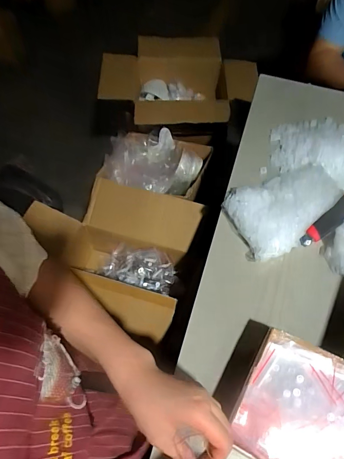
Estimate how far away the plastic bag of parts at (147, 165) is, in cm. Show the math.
Opposite edges: (104, 162), (203, 162)
Physical size ≈ 31.9 cm
Size in the image = 203 − 104 = 99 px
Focal length ≈ 330 px
Distance = focal length × physical size ÷ size in the image = 330 × 31.9 ÷ 99 = 106.3 cm
